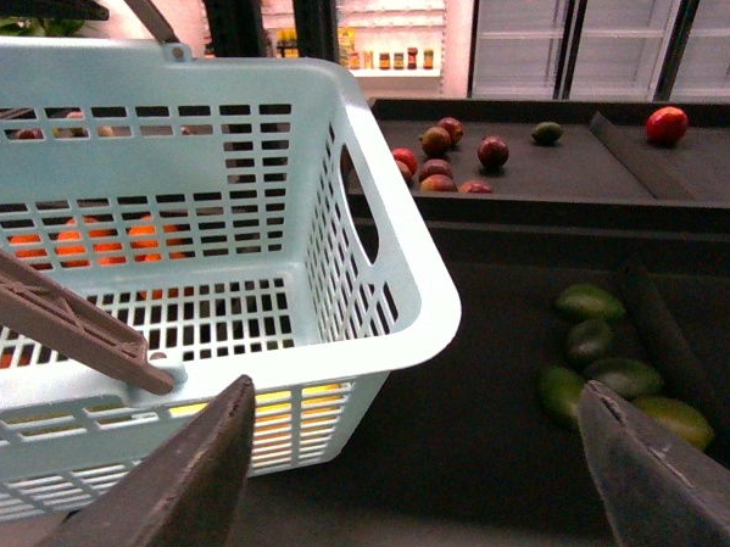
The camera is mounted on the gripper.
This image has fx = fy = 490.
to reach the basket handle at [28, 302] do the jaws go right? no
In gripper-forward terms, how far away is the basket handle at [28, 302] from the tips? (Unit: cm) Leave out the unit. 3.8
